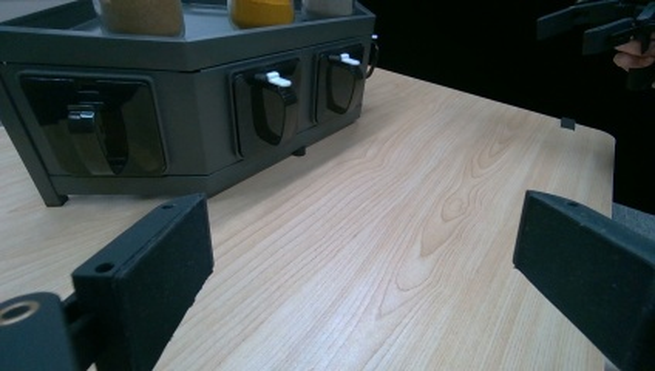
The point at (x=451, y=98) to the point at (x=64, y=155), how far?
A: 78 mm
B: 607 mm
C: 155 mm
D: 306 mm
B

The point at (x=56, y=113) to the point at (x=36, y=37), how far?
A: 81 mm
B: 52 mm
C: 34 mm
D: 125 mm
B

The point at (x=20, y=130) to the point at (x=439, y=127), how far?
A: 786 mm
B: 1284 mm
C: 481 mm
C

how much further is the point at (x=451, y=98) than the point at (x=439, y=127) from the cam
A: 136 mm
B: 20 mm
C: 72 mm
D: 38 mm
A

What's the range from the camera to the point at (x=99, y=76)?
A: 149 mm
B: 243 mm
B

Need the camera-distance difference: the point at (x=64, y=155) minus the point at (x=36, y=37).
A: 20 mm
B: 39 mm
B

